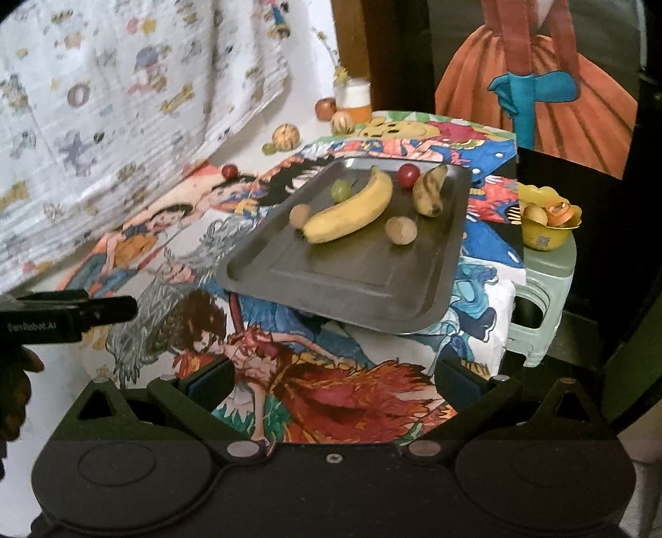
> the camera and point (489, 348) less than 0.3 m apart?
A) Yes
B) No
A) Yes
> I want the one farther from the camera, point (397, 80) or point (240, 384).
A) point (240, 384)
B) point (397, 80)
B) point (397, 80)
> So how far away from us is point (396, 431) in this picture?
A) 0.57 m
B) 1.07 m
C) 0.16 m
D) 0.30 m
C) 0.16 m
> What's the camera depth reading for point (85, 311)?
A) 0.51 m
B) 0.26 m
C) 0.14 m
C) 0.14 m
> Is point (492, 388) more distant from the camera than 0.06 m?
A) Yes
B) No
A) Yes
> Let me know the depth of point (260, 271).
A) 0.18 m
B) 0.28 m
B) 0.28 m
> Give me the direct distance from point (492, 388) to point (260, 271).
A) 0.15 m
B) 0.24 m
B) 0.24 m
